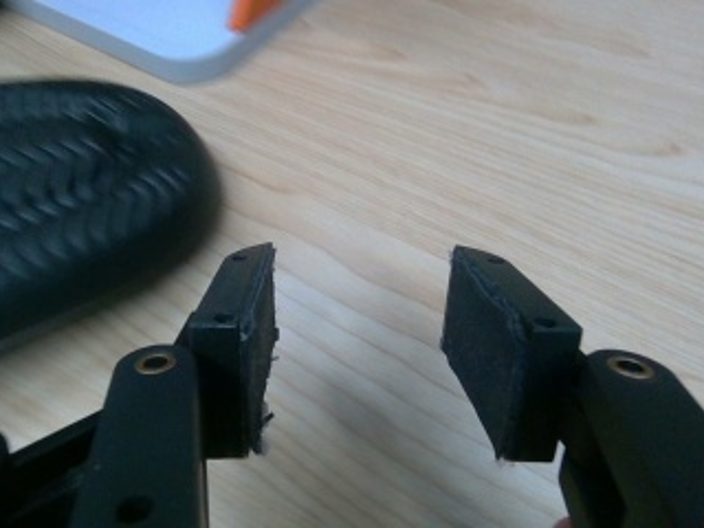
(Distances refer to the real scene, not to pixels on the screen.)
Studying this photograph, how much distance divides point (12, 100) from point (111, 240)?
0.205 ft

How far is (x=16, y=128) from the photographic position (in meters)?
0.134

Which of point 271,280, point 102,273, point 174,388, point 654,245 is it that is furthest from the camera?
point 654,245

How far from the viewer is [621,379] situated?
68 mm

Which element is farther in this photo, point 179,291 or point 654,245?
point 654,245

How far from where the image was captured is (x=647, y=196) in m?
0.180

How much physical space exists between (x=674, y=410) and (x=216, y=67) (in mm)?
195

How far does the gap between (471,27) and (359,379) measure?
0.606ft

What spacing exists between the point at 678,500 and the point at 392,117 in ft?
0.552

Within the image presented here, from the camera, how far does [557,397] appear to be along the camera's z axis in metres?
0.076

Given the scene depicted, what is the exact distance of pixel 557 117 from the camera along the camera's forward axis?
201 mm

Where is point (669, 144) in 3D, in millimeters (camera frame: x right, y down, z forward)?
(124, -47, 196)

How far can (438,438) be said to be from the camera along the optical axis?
0.128m

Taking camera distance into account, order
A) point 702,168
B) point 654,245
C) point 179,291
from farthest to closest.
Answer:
1. point 702,168
2. point 654,245
3. point 179,291

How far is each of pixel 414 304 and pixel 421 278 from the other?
1.0 centimetres

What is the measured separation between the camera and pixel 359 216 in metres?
0.166

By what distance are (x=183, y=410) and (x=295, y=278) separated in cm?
9.4

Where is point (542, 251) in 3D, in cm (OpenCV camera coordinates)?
(6.2, -0.4, 16.3)

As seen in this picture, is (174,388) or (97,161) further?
(97,161)

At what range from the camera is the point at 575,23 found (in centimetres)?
24.0

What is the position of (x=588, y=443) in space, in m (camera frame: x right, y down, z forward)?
(0.033, 0.025, 0.070)

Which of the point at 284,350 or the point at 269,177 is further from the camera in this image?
the point at 269,177

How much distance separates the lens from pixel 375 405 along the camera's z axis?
0.131 meters
